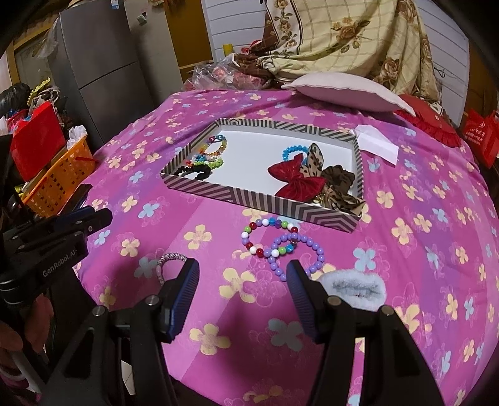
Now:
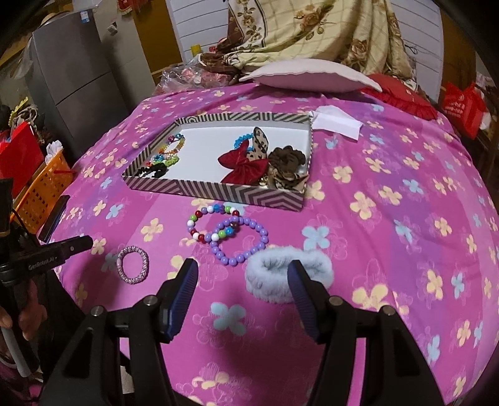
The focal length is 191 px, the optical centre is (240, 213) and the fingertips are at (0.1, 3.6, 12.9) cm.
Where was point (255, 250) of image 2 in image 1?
[315, 269]
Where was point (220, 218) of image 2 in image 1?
[276, 233]
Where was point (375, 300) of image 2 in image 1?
[409, 318]
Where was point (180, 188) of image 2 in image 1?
[232, 196]
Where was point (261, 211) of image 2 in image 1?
[316, 230]
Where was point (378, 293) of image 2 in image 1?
[412, 312]
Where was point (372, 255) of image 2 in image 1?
[409, 279]
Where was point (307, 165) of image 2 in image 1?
[355, 187]
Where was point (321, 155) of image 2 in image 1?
[366, 178]
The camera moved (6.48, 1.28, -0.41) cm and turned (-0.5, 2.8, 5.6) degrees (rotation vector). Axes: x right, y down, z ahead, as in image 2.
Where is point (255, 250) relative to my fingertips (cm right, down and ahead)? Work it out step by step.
Same point in image 1: (315, 269)
Lens distortion: too large to triangulate
Depth ~ 21.2 cm
Right of the camera = (x - centre x) * depth / focal length = (255 - 240) * 21.2 / 191 = 1.7 cm
Down from the camera = (y - centre y) * depth / focal length = (250 - 213) * 21.2 / 191 = 4.1 cm
Offset = (right, down, depth) - fingertips = (1.7, 4.1, 21.2) - (0.1, 3.6, 12.9) = (1.6, 0.5, 8.3) cm
Would the fingertips close on that exact spot? no
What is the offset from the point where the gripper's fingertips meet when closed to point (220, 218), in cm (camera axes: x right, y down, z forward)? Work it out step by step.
Same point in image 1: (276, 233)
Lens distortion: small
Corrected for the turn = (276, 233) rotated by (0.5, -2.8, -5.6) degrees = (268, 228)
Parallax in x = 268 - 220 = 48 px
Pixels from centre = 268 - 240 = 28 px
Depth = (focal length * move right - pixels from centre * move ahead) / parallax = (191 * 6.48 - 28 * (-0.41)) / 48 = (1237.68 - (-11.48)) / 48 = 1249.16 / 48 = 26.0 cm
Right of the camera = (x - centre x) * depth / focal length = (220 - 240) * 26.0 / 191 = -2.7 cm
Down from the camera = (y - centre y) * depth / focal length = (218 - 213) * 26.0 / 191 = 0.7 cm
Offset = (right, down, depth) - fingertips = (-2.7, 0.7, 26.0) - (0.1, 3.6, 12.9) = (-2.8, -2.9, 13.1) cm
Would the fingertips close on that exact spot? no
